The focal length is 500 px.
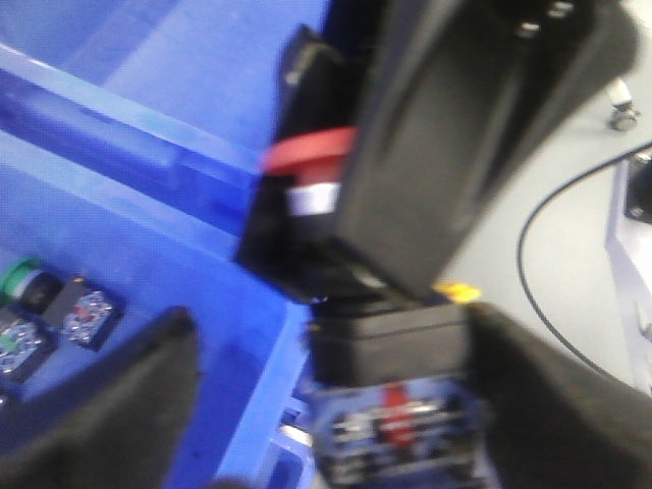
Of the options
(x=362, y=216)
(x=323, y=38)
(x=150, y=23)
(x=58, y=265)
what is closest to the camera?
(x=362, y=216)

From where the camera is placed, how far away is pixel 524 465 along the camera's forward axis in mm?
84

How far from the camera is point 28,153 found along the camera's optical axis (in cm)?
25.4

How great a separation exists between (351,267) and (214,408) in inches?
12.02

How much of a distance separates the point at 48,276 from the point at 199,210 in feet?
0.40

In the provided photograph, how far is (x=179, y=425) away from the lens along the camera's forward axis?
0.10 metres

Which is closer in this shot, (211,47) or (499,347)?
(499,347)

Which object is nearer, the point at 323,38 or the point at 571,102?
the point at 571,102

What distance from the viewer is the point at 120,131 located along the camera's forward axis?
287 mm

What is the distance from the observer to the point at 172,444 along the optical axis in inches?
3.85

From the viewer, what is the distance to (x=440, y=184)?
0.08 m

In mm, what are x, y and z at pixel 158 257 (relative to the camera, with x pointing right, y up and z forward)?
(-92, -19, 274)

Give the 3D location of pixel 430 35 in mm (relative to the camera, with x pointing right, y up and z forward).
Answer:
(17, 31, 83)

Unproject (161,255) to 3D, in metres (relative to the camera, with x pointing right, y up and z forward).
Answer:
(-0.089, -0.018, 0.269)

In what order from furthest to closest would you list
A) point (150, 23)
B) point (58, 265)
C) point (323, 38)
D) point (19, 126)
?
1. point (150, 23)
2. point (58, 265)
3. point (19, 126)
4. point (323, 38)

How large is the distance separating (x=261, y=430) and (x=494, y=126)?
17.6 cm

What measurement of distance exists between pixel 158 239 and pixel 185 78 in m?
0.29

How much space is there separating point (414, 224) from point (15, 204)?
0.28 m

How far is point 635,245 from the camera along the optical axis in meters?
0.47

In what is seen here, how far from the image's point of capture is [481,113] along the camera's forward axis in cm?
8.8

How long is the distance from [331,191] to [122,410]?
50mm

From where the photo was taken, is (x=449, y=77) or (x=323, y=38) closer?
(x=449, y=77)

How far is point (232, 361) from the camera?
368 millimetres
